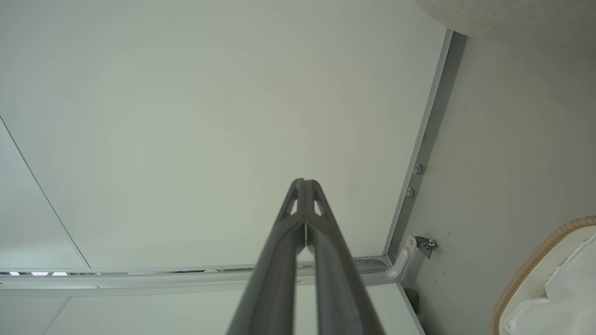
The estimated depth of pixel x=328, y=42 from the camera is 56 cm.
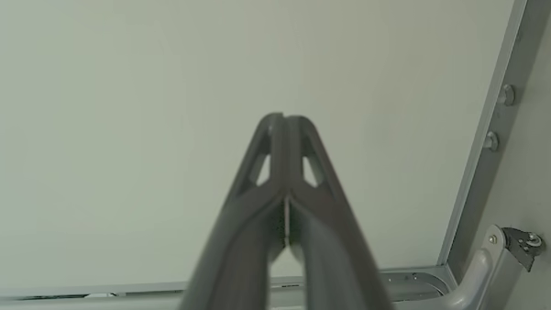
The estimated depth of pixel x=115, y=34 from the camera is 63 cm.
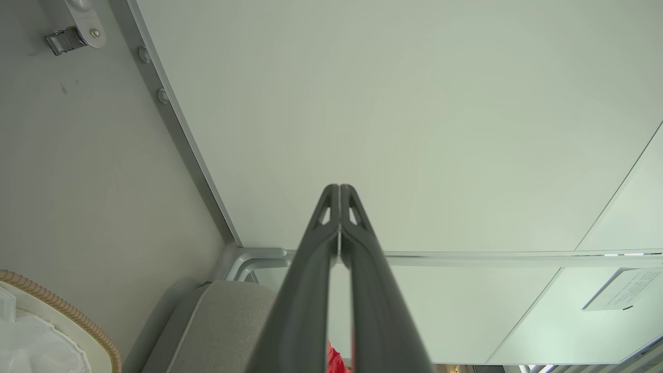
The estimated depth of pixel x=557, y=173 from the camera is 61 cm.
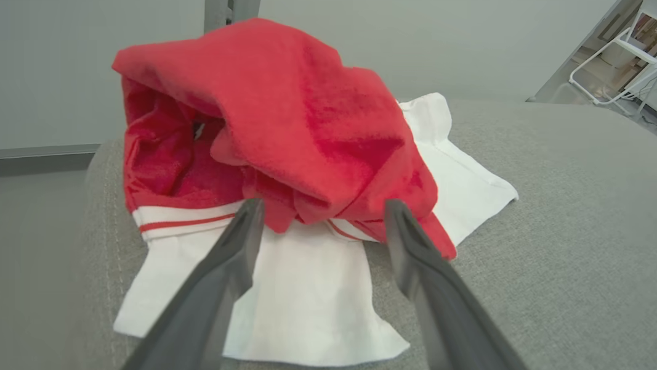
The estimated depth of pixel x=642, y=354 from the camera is 20 cm.
